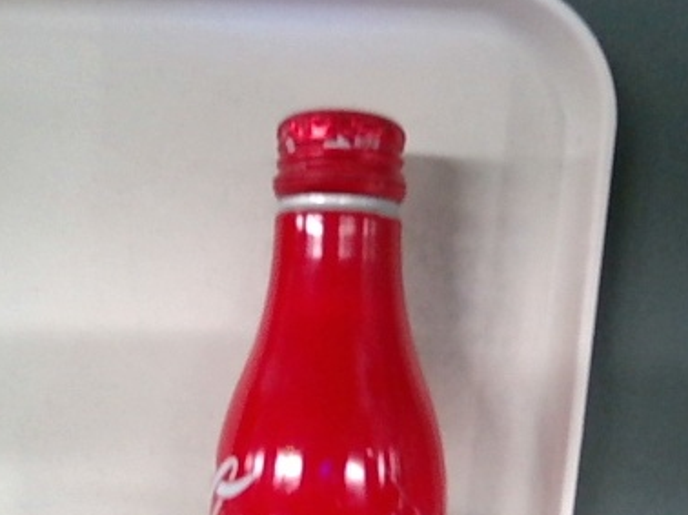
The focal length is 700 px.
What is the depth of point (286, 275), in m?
0.145
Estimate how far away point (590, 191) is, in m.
0.179
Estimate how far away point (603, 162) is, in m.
0.177
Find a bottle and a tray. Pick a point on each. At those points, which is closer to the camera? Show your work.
Bottle: pixel (330, 475), depth: about 13.2 cm
Tray: pixel (19, 155), depth: about 20.1 cm
Compare the depths: 13.2 < 20.1
Closer to the camera: bottle
